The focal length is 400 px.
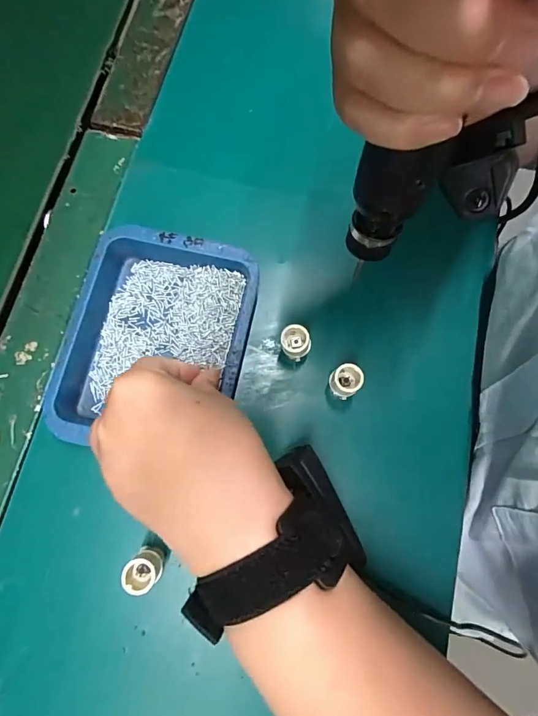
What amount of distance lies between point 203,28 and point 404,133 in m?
0.347

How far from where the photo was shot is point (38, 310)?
302 millimetres

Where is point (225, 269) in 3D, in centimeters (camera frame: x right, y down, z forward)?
(-3.2, -6.6, 29.8)

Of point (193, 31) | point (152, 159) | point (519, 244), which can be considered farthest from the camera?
point (193, 31)

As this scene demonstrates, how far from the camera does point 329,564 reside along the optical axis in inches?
6.55

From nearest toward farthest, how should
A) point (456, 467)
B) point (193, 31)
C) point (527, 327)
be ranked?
point (527, 327) < point (456, 467) < point (193, 31)

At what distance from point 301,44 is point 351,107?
351mm

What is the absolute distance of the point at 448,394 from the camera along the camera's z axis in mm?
307

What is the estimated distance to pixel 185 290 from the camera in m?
0.302

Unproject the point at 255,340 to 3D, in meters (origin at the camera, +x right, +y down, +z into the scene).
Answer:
(-0.010, -0.013, 0.301)

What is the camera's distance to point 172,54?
0.356 meters

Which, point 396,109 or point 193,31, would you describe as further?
point 193,31

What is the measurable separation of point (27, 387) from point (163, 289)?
0.120 m

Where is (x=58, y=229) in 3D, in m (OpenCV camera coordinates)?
(-0.171, -0.104, 0.322)

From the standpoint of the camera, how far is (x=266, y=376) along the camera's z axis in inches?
11.69

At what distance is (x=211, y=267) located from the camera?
299mm

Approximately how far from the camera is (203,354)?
28.9cm

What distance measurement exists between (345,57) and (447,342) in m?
0.232

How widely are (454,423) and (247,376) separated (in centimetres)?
16.1

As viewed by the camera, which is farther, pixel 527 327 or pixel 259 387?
pixel 259 387

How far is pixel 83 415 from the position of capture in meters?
0.283

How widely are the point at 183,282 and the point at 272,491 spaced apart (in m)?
0.184

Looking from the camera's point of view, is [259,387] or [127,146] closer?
[259,387]
